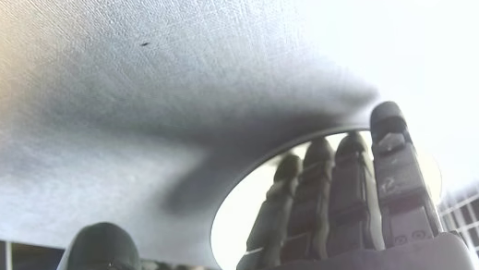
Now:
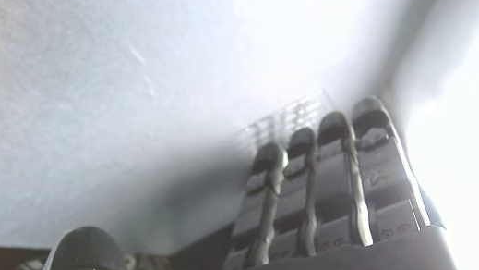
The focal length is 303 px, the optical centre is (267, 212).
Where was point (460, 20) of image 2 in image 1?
out of view
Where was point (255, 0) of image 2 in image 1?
out of view
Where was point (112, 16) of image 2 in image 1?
[356, 99]
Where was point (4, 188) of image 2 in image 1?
[154, 218]
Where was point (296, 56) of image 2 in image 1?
out of view
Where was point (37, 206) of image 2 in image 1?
[170, 233]
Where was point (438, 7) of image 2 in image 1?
out of view
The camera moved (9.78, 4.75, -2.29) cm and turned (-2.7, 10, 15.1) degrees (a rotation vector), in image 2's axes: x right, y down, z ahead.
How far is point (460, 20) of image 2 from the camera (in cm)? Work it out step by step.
In image 1: out of view, so can't triangulate
Depth by eye ≈ 34.5 cm
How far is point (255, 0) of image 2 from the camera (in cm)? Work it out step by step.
In image 1: out of view, so can't triangulate
Depth by eye ≈ 23.1 cm
